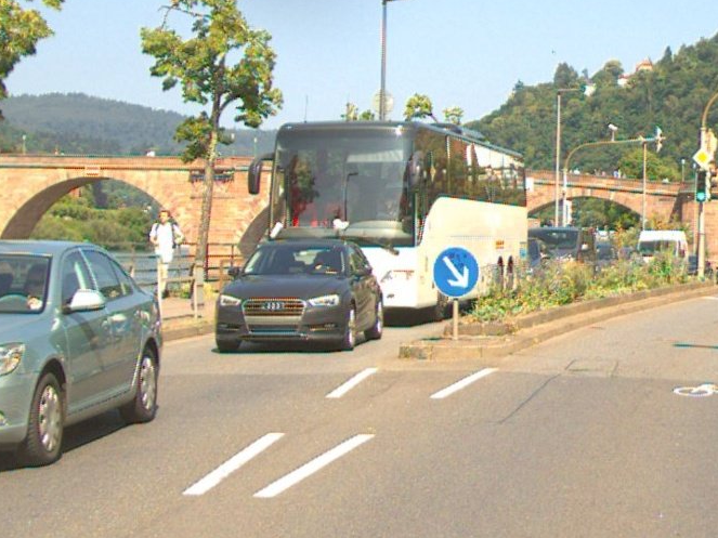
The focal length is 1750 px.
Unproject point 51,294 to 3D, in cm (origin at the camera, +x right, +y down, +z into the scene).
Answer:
(-229, 19, 1366)

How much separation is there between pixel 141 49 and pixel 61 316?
81.8 ft

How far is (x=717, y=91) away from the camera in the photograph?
1880 inches

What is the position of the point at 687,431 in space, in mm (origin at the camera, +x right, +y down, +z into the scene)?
(2553, 1218, 13501)

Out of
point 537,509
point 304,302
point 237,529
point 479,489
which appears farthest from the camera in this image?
point 304,302

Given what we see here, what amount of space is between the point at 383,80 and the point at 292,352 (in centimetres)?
2279

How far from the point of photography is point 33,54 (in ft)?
83.3

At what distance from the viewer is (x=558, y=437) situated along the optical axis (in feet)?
42.9

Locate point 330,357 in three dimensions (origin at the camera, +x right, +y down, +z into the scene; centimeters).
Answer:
(-33, 102, 2137)

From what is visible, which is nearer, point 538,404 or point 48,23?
point 538,404

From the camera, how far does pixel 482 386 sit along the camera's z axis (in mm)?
17153

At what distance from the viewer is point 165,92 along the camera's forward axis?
36.9 m

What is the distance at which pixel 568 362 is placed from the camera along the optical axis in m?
20.1

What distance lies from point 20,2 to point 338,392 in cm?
1005

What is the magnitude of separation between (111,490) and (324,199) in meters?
20.4

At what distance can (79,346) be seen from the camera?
41.6 ft

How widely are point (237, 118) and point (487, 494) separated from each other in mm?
27836

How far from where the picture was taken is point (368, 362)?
20.0 meters

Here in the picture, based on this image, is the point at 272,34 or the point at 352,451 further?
the point at 272,34

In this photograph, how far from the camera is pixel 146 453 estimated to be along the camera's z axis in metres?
12.6

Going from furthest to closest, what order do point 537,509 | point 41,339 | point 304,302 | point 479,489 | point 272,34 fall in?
point 272,34, point 304,302, point 41,339, point 479,489, point 537,509

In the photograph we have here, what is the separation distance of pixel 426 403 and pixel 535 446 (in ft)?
9.80

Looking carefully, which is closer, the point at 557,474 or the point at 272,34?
the point at 557,474
